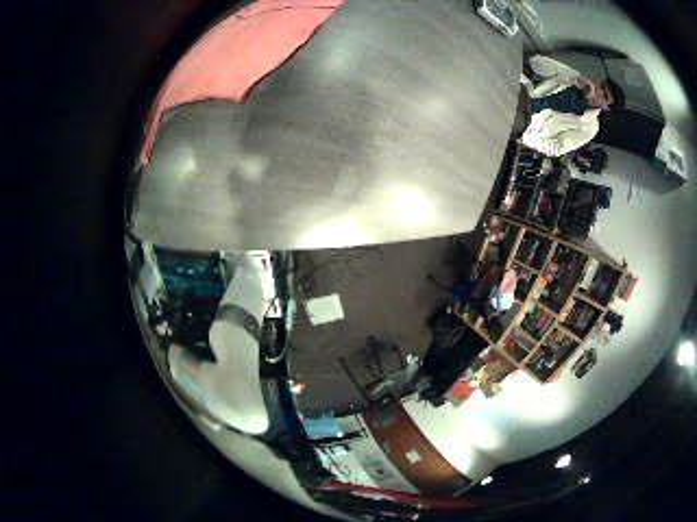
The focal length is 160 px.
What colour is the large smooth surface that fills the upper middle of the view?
It is grey.
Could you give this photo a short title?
Fisheye view of a cluttered room
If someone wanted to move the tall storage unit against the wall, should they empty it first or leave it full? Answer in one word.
Empty
Find the depth of the table at <371, 131>. Tell me briefly.
Maybe 0.23 m.
